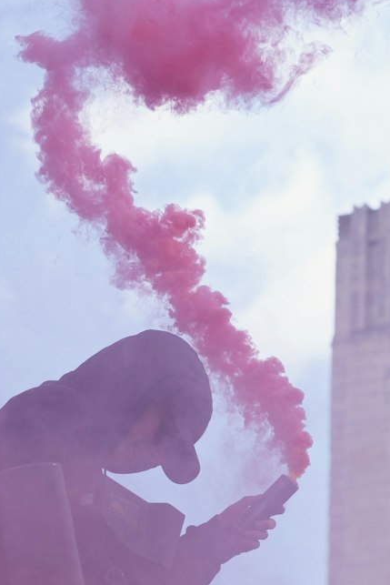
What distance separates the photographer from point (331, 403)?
134 feet

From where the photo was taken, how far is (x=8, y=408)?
24.1ft

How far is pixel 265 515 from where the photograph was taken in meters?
8.13

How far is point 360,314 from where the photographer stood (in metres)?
41.3

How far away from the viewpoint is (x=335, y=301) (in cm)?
4164

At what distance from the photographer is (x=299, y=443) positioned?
866cm

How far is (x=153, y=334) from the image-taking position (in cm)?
787
